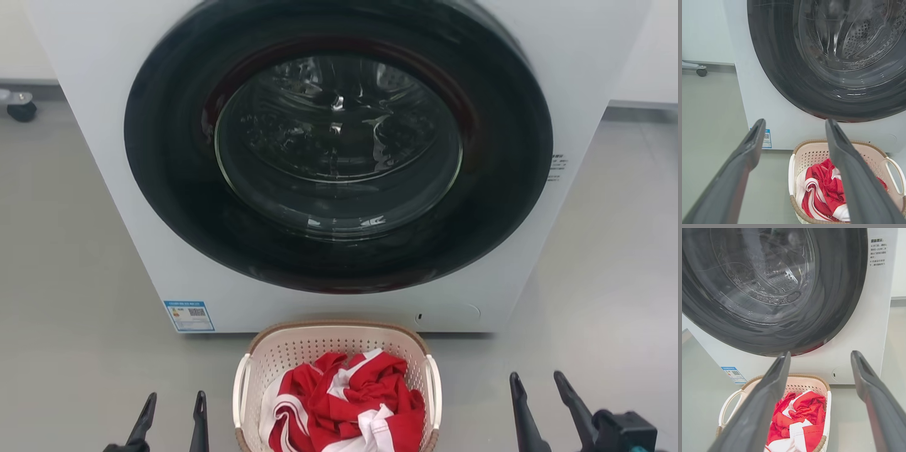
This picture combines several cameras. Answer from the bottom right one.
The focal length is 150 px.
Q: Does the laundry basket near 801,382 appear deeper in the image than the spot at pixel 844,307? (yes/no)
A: yes
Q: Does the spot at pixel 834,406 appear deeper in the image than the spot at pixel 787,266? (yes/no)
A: yes
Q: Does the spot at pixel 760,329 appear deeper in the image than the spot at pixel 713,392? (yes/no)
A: no
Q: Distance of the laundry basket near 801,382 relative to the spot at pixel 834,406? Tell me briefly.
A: Roughly 169 mm.
